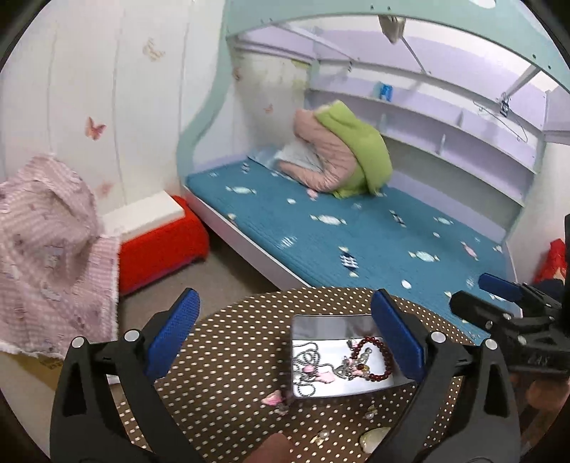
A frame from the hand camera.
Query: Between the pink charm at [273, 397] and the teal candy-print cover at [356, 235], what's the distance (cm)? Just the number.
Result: 85.3
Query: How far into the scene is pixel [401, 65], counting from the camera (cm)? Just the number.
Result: 104.7
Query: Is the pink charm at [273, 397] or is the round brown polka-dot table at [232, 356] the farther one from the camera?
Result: round brown polka-dot table
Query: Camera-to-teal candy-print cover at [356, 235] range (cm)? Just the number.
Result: 95.7
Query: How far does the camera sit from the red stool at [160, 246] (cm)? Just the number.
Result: 98.2
